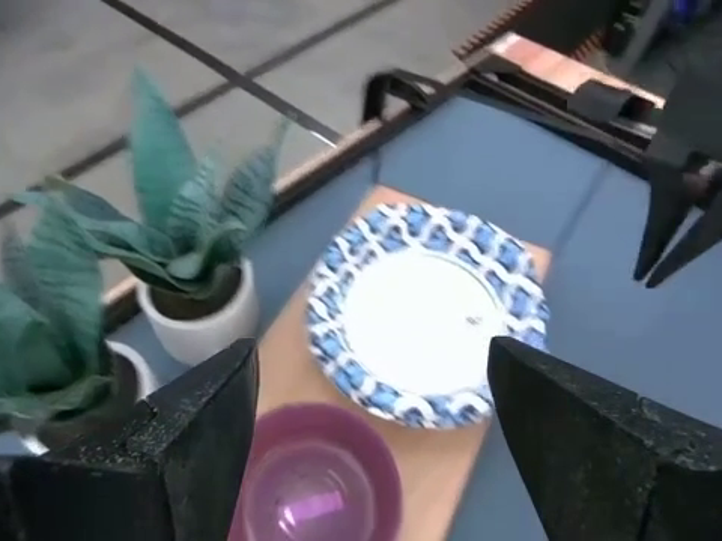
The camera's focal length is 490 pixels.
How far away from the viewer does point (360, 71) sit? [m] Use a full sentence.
In camera coordinates, point (360, 71) has a depth of 2.527 m.
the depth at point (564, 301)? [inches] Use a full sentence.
Seen from the camera, point (564, 301) lies at a depth of 20.8 in.
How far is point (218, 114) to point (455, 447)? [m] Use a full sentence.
The actual distance between point (218, 114) and point (455, 447) is close to 2.212 m.
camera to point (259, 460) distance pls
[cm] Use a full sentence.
Relative to the camera, point (259, 460) sits at a depth of 33.1 cm.
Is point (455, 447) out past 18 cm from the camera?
Yep.
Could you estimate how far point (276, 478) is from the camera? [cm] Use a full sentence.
The range from the camera to point (276, 478) is 33.3 cm.
